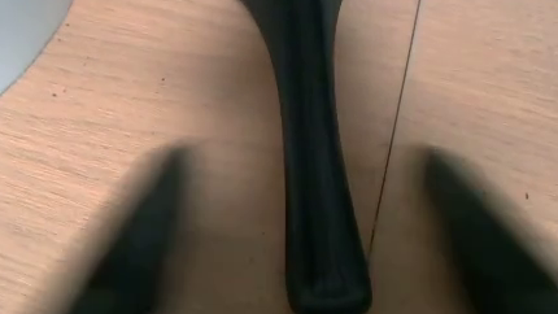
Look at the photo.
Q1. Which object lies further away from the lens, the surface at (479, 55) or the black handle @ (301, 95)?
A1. Of the surface at (479, 55) and the black handle @ (301, 95), the one sitting further away is the surface at (479, 55).

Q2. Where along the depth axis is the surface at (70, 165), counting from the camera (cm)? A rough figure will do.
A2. The range from the camera to the surface at (70, 165) is 13 cm.

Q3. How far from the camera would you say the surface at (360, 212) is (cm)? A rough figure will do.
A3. The estimated depth of the surface at (360, 212) from the camera is 13 cm.

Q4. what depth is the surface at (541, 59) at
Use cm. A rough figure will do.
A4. Measured from the camera, the surface at (541, 59) is 15 cm away.

